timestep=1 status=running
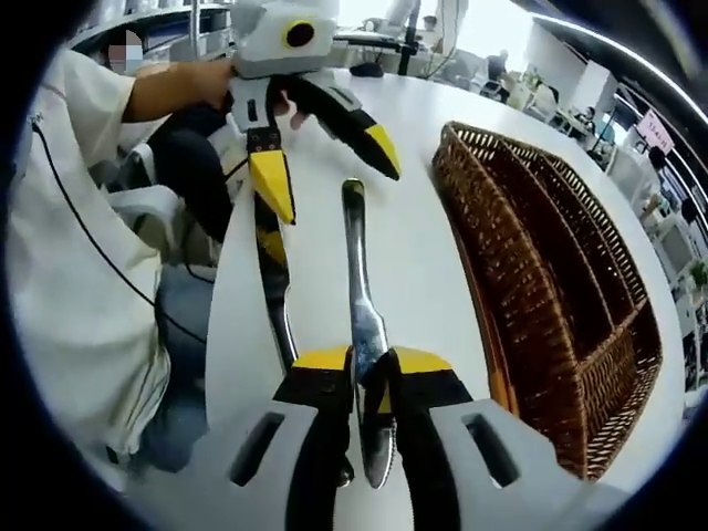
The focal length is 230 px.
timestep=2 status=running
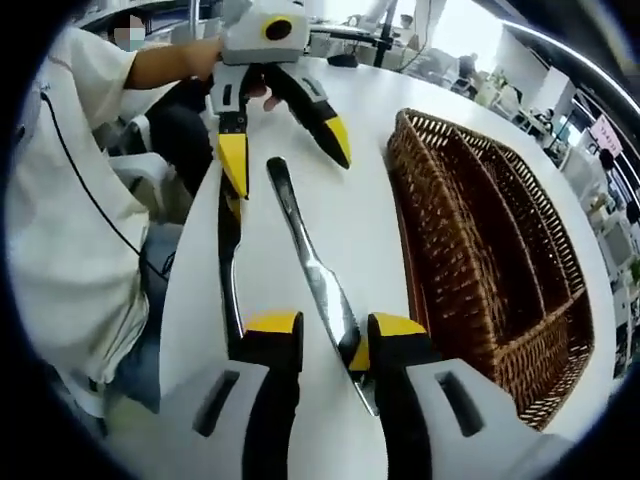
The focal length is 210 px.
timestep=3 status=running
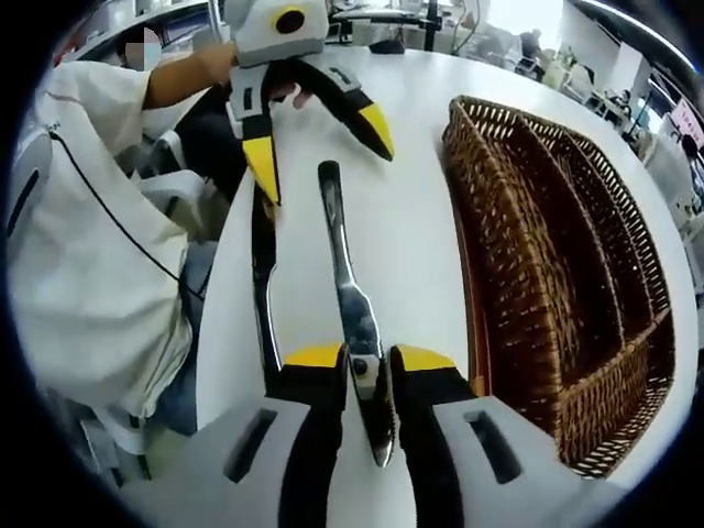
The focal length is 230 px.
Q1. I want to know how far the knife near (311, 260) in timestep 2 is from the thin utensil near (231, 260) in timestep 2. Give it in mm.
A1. 57 mm

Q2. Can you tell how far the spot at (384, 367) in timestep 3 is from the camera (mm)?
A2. 117 mm

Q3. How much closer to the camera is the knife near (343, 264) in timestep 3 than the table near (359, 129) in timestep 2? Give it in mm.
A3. 109 mm

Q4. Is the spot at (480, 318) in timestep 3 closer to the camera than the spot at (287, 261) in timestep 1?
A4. Yes

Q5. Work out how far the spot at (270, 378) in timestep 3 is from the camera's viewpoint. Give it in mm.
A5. 111 mm

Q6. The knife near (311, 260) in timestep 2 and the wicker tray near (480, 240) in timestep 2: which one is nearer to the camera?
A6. The knife

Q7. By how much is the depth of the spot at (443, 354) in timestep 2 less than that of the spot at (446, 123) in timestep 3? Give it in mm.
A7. 134 mm

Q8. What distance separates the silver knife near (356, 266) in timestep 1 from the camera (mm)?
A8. 157 mm

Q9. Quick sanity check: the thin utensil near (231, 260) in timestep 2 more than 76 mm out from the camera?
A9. Yes

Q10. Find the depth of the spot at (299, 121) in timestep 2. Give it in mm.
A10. 197 mm

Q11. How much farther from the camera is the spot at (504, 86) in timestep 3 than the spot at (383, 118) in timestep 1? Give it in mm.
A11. 55 mm

